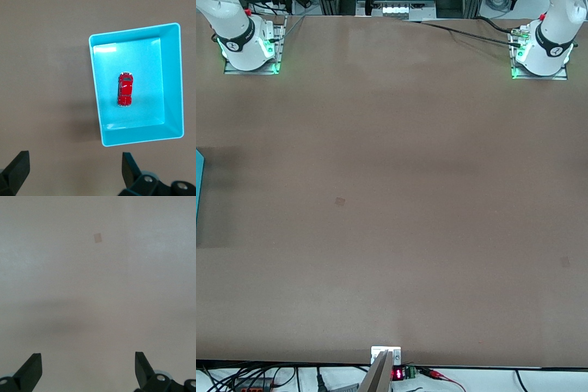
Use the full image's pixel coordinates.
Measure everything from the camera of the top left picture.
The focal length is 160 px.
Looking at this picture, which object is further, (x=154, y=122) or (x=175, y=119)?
(x=154, y=122)

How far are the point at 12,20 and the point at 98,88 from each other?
361mm

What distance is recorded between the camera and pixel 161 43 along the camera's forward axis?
0.520 meters

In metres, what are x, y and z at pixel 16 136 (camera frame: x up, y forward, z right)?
(-0.140, 0.555, -0.297)

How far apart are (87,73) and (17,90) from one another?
0.825ft

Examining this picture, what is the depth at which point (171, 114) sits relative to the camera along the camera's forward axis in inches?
20.48

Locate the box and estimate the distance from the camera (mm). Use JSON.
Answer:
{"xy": [172, 81], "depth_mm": 485}

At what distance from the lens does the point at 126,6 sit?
1.654ft

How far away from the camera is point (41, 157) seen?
57.0 cm

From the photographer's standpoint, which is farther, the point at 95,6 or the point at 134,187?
the point at 95,6

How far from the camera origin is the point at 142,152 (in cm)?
58.0

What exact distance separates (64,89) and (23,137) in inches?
9.16

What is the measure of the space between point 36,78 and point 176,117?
0.465 m

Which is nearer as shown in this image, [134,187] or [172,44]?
[134,187]

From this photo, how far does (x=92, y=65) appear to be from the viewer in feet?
1.425

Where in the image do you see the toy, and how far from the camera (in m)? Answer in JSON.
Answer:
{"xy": [125, 88], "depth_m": 0.507}

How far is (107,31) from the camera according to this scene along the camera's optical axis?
1.685 feet

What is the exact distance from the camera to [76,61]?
524 millimetres

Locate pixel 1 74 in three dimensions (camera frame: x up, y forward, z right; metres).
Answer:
(0.082, 0.520, -0.331)
